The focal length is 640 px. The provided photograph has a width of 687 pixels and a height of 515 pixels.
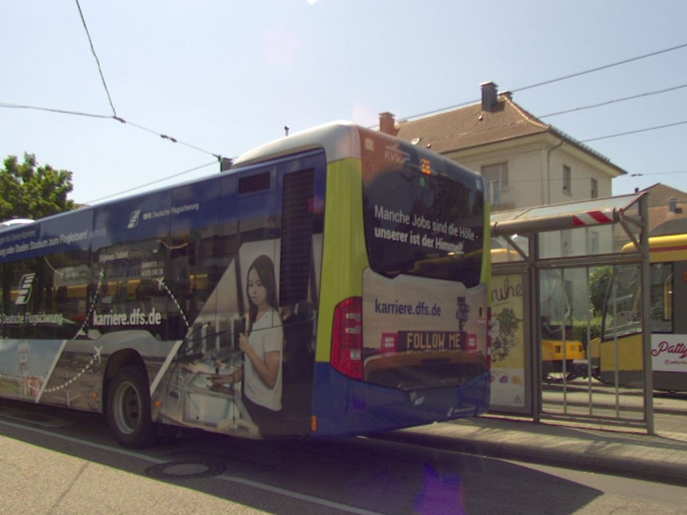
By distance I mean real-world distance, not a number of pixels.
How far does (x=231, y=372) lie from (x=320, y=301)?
1310mm

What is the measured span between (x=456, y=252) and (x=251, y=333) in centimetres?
217

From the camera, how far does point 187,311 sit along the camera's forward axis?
23.8 ft

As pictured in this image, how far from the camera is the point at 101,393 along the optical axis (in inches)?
300

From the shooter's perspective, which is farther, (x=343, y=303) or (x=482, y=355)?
(x=482, y=355)

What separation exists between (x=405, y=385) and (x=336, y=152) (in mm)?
2035

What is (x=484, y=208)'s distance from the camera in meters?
7.00

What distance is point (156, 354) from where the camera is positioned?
22.3 feet

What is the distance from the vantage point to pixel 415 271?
5.87 meters

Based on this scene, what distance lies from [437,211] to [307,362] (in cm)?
193

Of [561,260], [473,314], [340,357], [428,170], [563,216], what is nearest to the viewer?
[340,357]

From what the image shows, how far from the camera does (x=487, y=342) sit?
681 centimetres

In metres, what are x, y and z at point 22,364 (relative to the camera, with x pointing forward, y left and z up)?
(9.03, 4.60, -1.50)

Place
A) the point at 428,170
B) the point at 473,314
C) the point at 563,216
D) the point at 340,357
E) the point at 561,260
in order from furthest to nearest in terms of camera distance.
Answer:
the point at 561,260, the point at 563,216, the point at 473,314, the point at 428,170, the point at 340,357

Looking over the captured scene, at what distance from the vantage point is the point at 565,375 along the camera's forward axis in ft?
25.9

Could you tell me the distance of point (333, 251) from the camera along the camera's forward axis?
208 inches

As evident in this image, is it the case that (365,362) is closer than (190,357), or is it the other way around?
(365,362)

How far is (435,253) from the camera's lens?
6175mm

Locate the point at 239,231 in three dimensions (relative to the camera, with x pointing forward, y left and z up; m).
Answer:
(8.68, 1.41, 0.34)

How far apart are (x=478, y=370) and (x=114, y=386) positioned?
4.20 metres

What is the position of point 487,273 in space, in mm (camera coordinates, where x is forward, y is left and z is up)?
(6901, -1534, -171)

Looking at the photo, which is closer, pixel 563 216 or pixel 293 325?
pixel 293 325

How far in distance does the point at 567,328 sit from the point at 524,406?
44.0 inches
